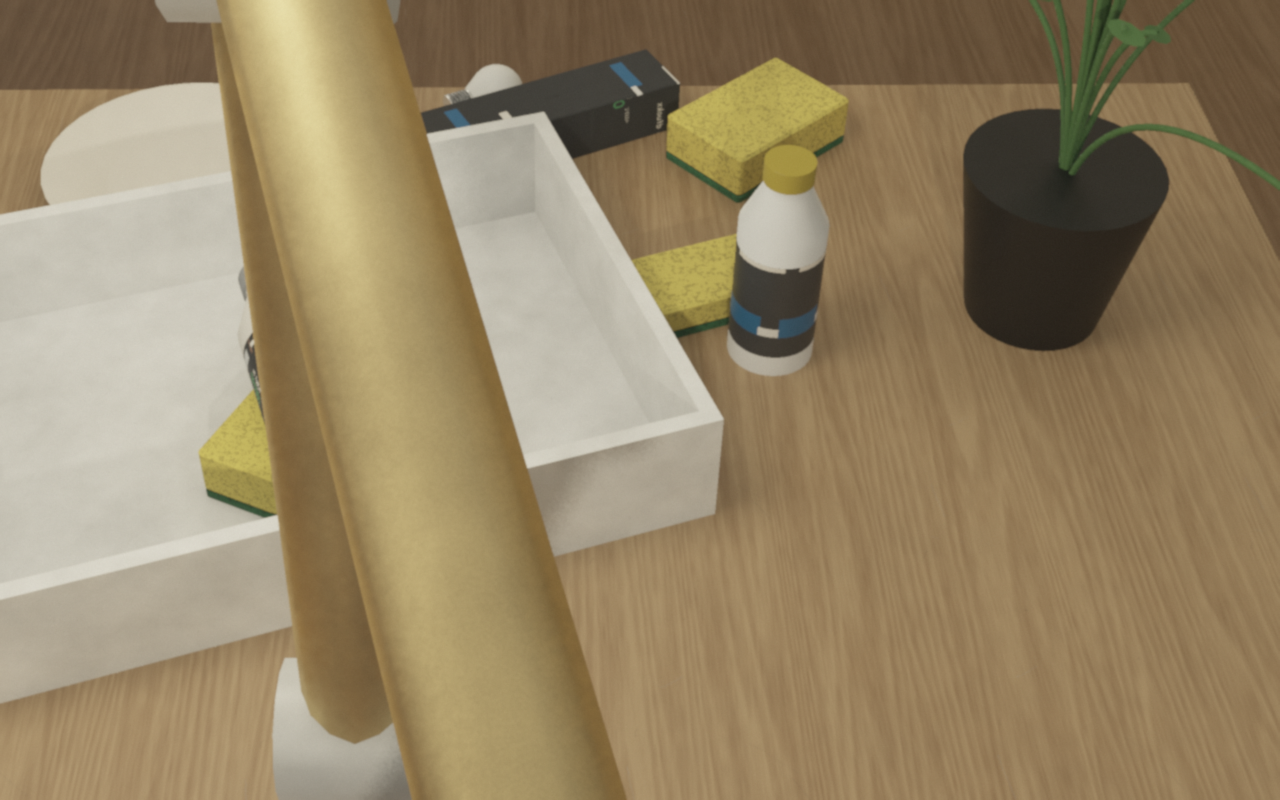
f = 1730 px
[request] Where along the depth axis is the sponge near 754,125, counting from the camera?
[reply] About 1.182 metres.
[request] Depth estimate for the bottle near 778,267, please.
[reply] Close to 0.997 metres.
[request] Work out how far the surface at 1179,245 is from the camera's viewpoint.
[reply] I'd say 1.163 metres.
